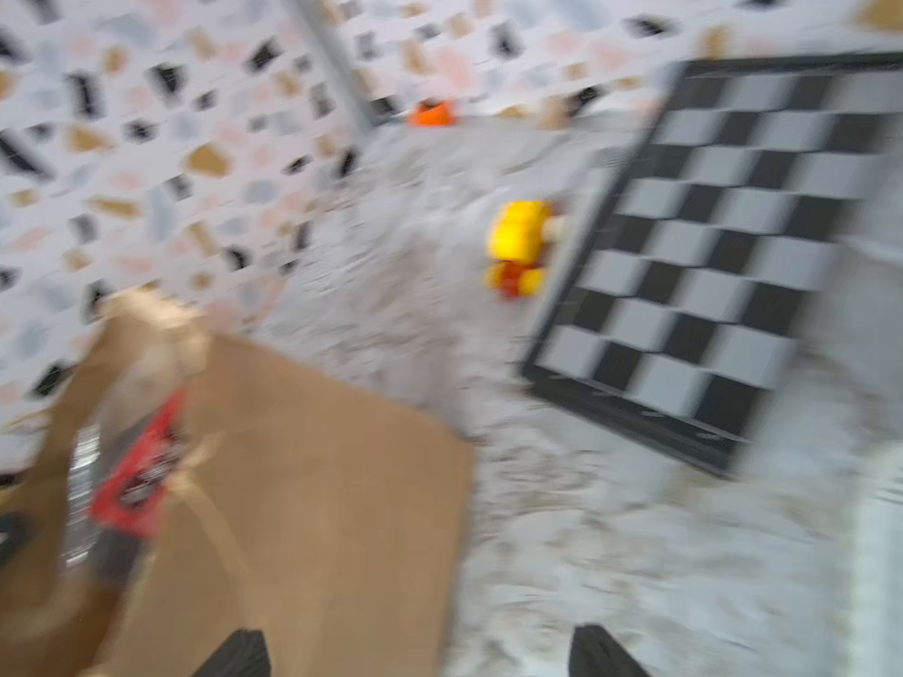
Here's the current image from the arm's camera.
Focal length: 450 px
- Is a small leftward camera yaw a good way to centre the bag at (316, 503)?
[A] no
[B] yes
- B
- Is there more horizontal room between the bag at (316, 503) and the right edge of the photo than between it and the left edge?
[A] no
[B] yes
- B
